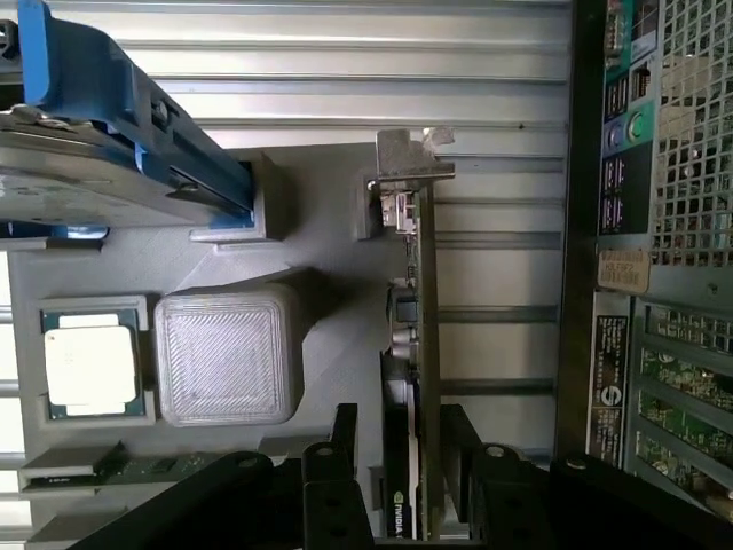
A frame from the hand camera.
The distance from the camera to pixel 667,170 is 0.171 m.
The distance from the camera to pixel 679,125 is 0.165 m.
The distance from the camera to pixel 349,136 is 0.233 m.
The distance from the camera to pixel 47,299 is 0.219 m.
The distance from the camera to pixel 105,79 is 0.079 m.
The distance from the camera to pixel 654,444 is 0.223 m.
